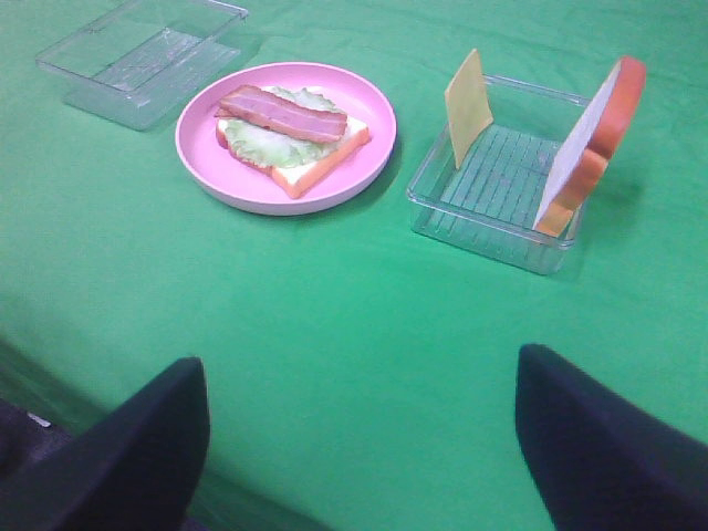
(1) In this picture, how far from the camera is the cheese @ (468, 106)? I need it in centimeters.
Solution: 52.7 centimeters
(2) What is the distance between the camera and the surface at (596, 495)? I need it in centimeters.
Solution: 8.7 centimeters
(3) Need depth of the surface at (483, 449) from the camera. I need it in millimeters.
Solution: 355 millimeters
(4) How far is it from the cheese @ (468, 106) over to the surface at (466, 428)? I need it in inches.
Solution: 11.9 inches
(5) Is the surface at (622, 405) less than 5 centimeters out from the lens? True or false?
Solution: false
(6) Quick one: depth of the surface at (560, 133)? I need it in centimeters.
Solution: 56.1 centimeters
